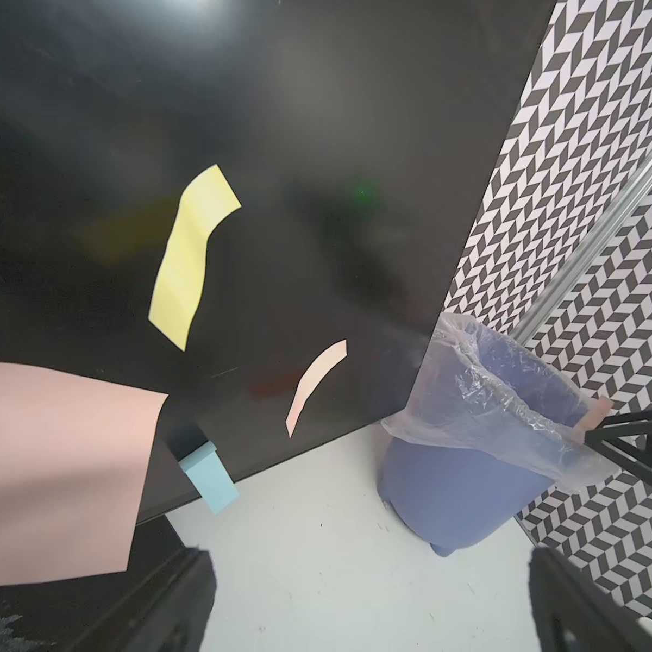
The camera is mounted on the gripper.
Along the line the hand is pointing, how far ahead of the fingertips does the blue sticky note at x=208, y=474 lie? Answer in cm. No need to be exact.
That'd be 11 cm.

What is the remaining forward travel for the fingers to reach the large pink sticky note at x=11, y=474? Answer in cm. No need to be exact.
The large pink sticky note at x=11, y=474 is 4 cm ahead.

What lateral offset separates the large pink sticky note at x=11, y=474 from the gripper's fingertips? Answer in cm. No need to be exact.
It's 13 cm to the left.

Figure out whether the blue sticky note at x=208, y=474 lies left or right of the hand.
Left, that's it.

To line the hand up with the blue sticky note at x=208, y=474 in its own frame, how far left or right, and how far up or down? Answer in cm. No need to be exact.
To center the blue sticky note at x=208, y=474 on the tool axis, the gripper moves 8 cm to the left and 8 cm down.

